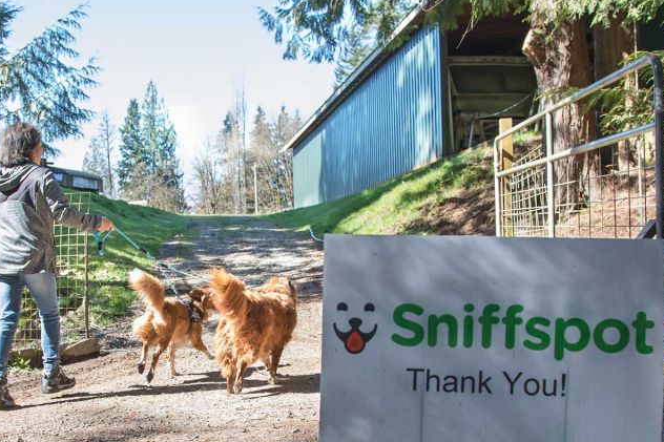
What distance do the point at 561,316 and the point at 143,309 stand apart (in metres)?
8.62

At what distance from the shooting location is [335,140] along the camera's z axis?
28.8 meters

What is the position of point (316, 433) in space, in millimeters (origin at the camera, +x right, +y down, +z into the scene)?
(-102, 1406, 4167)

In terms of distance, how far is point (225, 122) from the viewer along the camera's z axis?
3122 inches

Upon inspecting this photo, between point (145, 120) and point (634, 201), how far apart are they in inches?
3013

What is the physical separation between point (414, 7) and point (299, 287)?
808 centimetres

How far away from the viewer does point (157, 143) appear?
75.0 meters

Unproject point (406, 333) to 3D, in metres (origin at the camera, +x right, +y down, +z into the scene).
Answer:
(0.25, 0.37, 2.09)

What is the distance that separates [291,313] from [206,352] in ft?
4.92

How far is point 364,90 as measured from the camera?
2435 cm

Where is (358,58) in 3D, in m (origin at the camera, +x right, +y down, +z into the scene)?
(2.23, -13.58, 52.79)

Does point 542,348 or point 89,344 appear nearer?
point 542,348

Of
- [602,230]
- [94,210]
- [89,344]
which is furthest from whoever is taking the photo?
[94,210]

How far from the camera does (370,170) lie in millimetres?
23748

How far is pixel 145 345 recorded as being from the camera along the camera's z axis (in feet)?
19.9

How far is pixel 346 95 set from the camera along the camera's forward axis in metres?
26.8

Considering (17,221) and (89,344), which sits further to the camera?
(89,344)

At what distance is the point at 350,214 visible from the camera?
17398mm

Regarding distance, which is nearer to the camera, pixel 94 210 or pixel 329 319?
pixel 329 319

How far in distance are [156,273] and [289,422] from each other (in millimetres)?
7904

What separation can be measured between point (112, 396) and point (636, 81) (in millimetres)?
7096

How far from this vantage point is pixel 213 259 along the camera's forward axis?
1384 cm

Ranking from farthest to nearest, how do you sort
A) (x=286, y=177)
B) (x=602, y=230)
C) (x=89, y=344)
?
(x=286, y=177) → (x=89, y=344) → (x=602, y=230)
